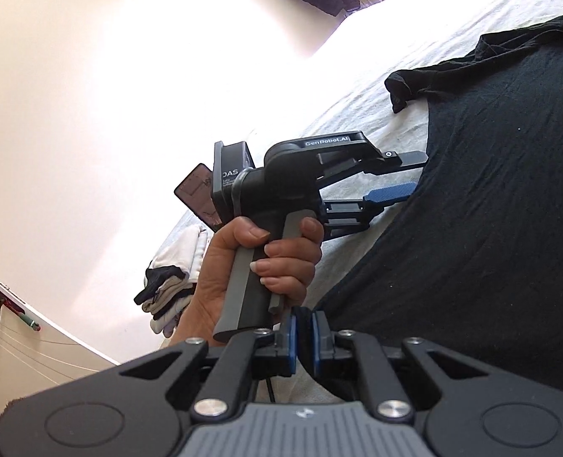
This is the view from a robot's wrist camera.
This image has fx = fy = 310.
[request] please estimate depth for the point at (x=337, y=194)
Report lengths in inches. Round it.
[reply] 16
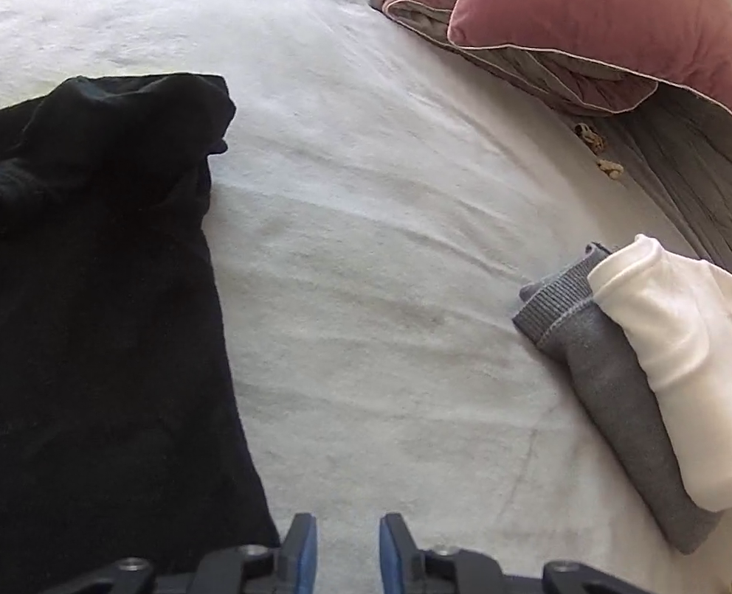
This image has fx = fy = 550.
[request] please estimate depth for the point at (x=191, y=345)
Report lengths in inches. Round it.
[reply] 8
